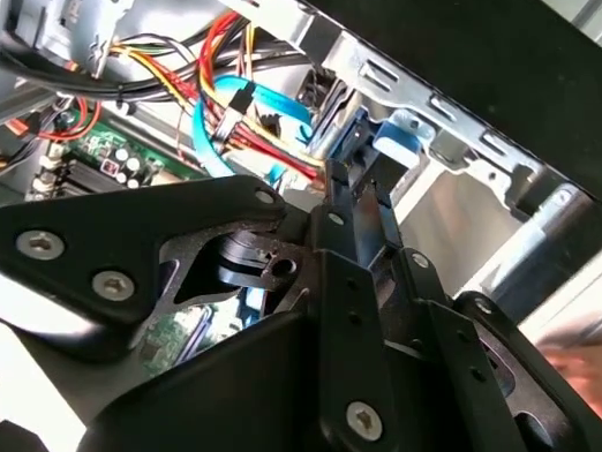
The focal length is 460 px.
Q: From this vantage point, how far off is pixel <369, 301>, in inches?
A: Roughly 3.6 in from the viewpoint.
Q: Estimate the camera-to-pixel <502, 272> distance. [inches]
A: The camera is 6.9 in from pixel <502, 272>.
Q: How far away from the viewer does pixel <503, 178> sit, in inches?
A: 6.6 in.
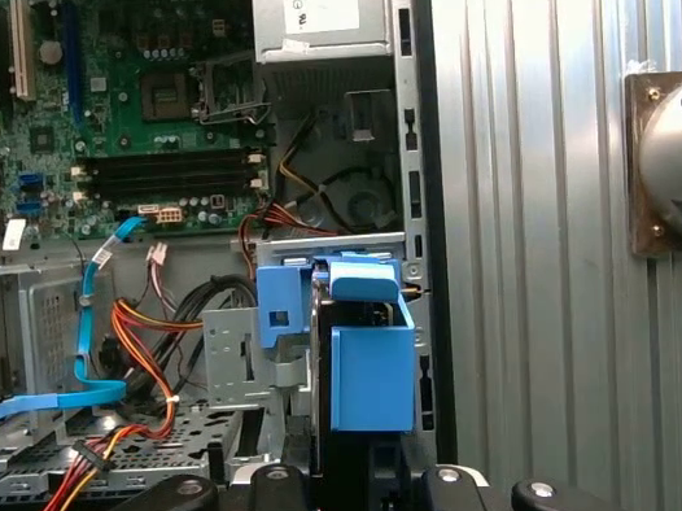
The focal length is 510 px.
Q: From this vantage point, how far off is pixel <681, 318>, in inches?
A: Roughly 18.7 in from the viewpoint.
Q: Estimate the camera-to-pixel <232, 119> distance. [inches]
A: The camera is 16.6 in from pixel <232, 119>.
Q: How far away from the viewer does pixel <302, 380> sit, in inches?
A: 11.7 in.
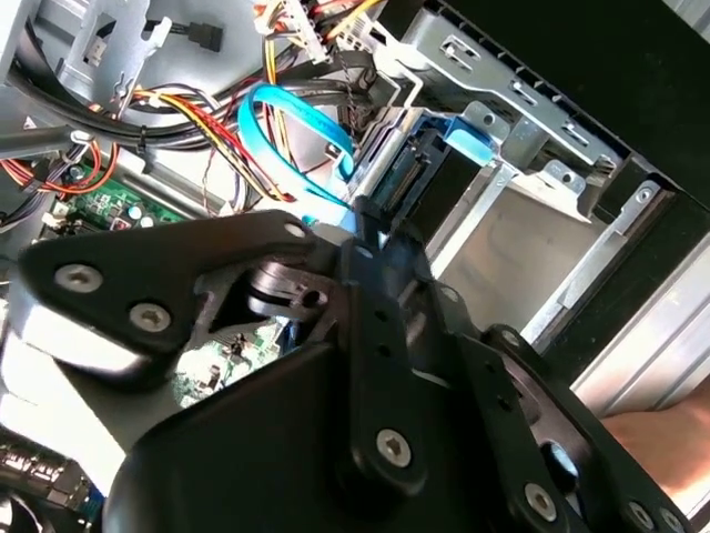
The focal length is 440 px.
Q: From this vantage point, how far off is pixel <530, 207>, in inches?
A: Roughly 9.3 in from the viewpoint.
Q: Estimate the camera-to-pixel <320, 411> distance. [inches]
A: The camera is 2.9 in from pixel <320, 411>.
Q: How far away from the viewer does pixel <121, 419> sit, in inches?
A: 2.5 in.
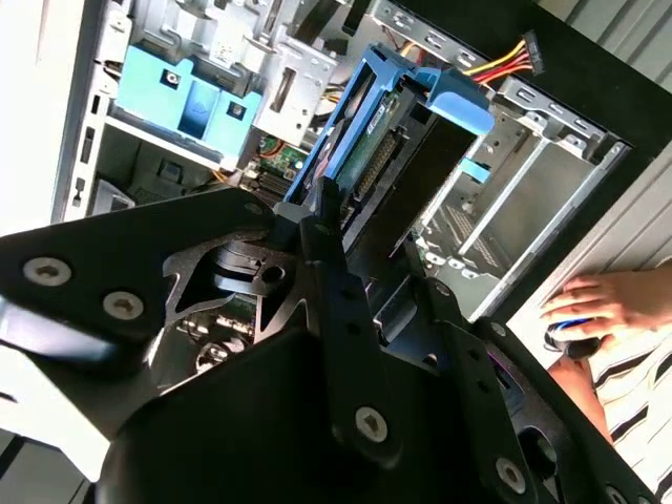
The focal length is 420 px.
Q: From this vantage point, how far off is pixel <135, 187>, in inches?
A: Roughly 16.2 in from the viewpoint.
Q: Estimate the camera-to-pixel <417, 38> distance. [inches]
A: The camera is 9.6 in from pixel <417, 38>.
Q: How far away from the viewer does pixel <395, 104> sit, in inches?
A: 5.5 in.
